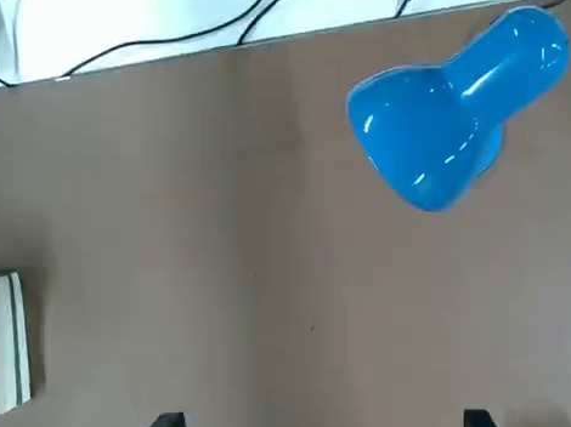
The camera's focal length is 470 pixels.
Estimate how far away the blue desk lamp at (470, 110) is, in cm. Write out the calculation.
True span ≈ 13.2 cm
Endpoints: (370, 161), (569, 62)
Apparent span = √((569 - 370)² + (161 - 62)²) = 222 px
Distance = focal length × true span / apparent span = 470 × 13.2 / 222 = 27.9 cm
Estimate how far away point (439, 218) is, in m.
0.610
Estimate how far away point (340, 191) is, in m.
0.614
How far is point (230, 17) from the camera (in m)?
0.626
